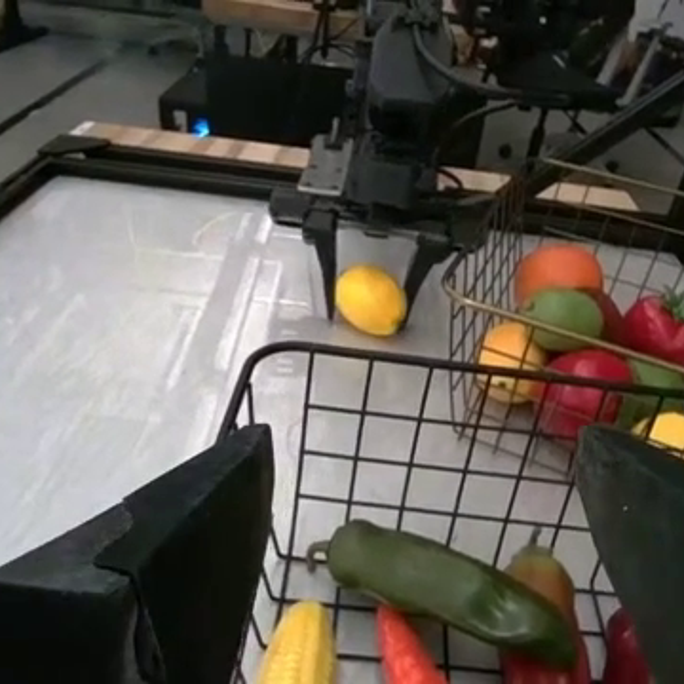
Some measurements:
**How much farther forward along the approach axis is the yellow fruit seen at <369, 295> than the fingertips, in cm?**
38.3cm

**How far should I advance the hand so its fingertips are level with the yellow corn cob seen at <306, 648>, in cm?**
10.4cm

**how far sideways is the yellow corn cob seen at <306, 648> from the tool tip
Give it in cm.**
left: 3.7cm

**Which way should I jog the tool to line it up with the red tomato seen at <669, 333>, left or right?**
right

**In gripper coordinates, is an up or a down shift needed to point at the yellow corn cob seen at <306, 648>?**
down

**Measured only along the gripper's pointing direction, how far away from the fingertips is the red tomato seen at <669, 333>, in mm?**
345mm

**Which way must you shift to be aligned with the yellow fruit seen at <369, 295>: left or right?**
left

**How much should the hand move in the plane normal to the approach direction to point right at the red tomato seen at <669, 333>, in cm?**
right: 21.7cm; down: 9.3cm

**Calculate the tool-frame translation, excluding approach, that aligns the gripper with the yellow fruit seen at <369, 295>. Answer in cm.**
left: 1.1cm; down: 7.4cm

